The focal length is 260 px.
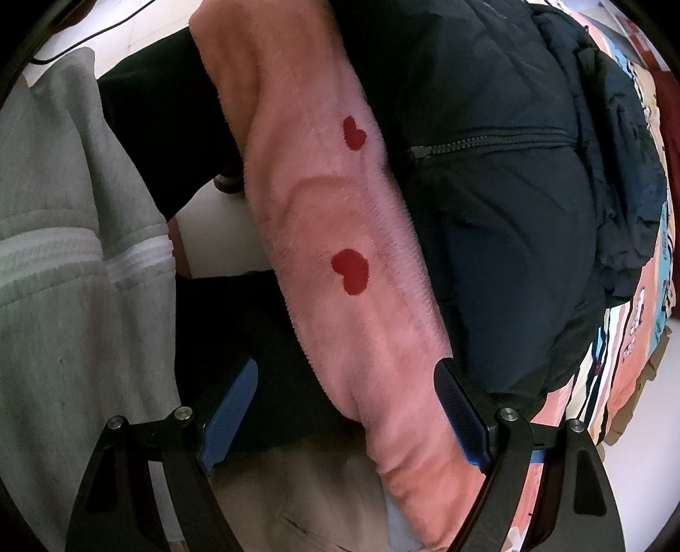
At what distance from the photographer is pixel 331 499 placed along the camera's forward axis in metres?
0.211

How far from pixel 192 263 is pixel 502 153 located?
70.1 centimetres

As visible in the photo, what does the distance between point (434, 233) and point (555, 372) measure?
198 mm

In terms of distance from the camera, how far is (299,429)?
20.9 centimetres

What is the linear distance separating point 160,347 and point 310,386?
125 millimetres

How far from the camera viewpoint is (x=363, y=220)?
0.548 ft

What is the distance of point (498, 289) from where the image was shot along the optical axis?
13.8 centimetres

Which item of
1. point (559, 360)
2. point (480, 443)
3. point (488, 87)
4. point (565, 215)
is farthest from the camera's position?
point (559, 360)

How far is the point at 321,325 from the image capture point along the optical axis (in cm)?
16.5

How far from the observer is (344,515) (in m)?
0.201

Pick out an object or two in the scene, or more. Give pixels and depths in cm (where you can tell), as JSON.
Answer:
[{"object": "grey garment", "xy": [63, 254]}, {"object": "jacket", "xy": [488, 212], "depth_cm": 12.5}, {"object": "blanket", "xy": [340, 204], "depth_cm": 16.9}]

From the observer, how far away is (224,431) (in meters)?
0.072

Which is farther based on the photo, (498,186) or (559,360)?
(559,360)

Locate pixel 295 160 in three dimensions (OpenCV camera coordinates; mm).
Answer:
(-35, -91, 165)

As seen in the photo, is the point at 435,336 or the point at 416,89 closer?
the point at 416,89

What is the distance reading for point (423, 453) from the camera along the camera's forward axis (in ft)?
0.586

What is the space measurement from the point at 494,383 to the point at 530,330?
0.045 meters

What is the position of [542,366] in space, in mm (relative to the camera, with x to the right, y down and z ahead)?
(174, 67, 176)
